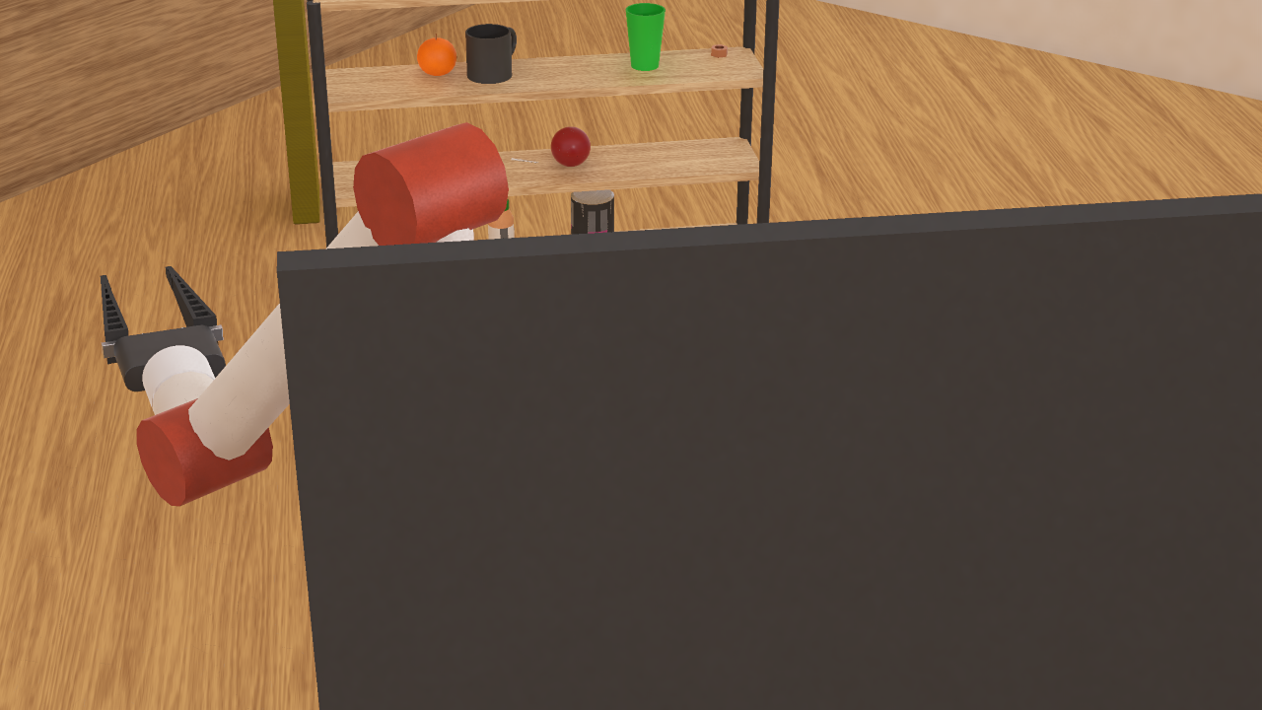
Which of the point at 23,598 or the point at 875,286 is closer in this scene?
the point at 875,286

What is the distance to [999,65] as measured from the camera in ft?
16.429

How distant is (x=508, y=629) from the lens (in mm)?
965

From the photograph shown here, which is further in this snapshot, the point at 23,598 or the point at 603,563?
the point at 23,598

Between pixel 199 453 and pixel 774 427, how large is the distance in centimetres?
68.7

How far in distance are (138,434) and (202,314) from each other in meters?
0.194

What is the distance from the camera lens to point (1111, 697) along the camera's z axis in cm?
105.0

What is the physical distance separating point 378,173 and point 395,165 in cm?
2.3

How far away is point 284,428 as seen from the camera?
133.49 inches

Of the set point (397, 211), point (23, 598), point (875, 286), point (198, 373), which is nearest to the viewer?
point (875, 286)

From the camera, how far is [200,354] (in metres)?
1.602

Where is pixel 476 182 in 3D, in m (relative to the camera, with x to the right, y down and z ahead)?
(-0.108, -0.120, 1.311)

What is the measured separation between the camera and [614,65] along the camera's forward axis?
122.27 inches

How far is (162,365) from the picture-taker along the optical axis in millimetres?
1574

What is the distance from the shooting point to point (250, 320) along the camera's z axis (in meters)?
3.743

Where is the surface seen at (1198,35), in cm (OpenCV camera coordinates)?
(146.0, -82.3, 482.9)

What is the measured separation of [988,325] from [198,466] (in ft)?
2.519

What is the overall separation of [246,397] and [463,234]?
0.240 m

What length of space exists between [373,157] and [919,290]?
518 millimetres

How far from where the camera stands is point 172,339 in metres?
1.632

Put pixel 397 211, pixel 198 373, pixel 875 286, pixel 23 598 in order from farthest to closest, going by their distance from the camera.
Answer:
pixel 23 598, pixel 198 373, pixel 397 211, pixel 875 286

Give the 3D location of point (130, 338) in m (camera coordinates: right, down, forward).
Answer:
(-0.435, -0.014, 1.630)

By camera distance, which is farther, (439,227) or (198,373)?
(198,373)
